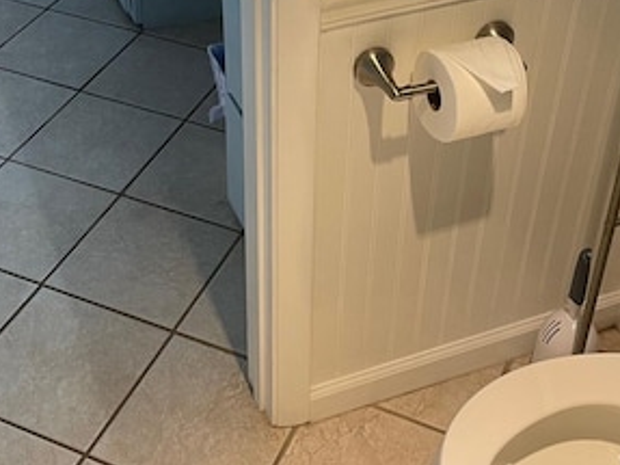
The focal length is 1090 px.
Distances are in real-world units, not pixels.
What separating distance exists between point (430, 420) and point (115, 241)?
0.77 metres

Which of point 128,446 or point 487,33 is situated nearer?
point 487,33

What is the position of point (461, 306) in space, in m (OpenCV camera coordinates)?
(0.27, 0.13, 1.96)

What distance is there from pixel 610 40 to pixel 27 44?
1.70m

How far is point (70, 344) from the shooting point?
2.11 m

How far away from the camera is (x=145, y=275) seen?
2251 mm

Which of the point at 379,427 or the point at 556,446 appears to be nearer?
the point at 556,446

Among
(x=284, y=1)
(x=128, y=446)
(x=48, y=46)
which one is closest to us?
(x=284, y=1)

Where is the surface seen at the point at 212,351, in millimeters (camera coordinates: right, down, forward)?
(-185, 224, 2108)

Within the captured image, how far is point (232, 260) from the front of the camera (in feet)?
7.50

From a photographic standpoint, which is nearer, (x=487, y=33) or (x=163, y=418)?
(x=487, y=33)

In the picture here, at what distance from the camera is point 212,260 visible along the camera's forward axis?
2.29 m

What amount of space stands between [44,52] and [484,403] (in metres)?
1.76

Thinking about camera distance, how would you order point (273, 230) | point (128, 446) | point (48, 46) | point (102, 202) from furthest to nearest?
point (48, 46) → point (102, 202) → point (128, 446) → point (273, 230)

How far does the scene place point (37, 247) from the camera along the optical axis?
230cm

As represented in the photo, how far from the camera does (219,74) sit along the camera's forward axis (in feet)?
6.90

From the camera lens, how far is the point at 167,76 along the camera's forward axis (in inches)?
108

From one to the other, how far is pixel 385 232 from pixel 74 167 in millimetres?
1005

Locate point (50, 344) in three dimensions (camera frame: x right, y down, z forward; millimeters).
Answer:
(-496, 213, 2111)

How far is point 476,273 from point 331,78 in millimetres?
556

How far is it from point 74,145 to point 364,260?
1.03 metres

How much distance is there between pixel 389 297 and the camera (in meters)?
1.86

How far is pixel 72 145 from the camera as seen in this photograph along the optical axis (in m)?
2.55
